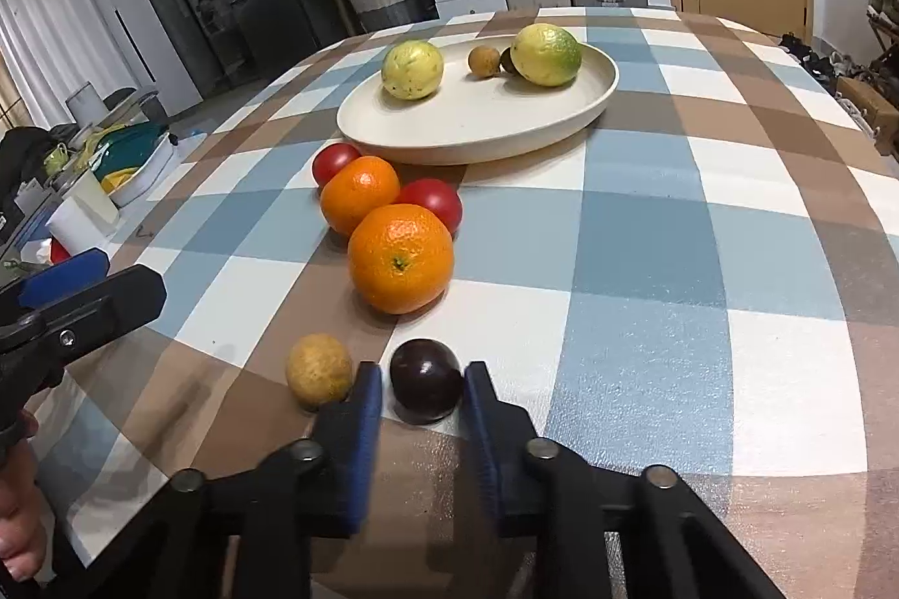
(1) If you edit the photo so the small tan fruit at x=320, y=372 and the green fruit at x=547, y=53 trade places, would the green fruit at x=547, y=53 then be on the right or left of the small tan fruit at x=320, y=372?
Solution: Left
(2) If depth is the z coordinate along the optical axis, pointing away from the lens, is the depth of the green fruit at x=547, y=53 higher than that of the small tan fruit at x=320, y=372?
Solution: Yes
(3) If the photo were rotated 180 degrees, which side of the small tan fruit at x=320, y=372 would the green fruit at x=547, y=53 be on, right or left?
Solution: Left
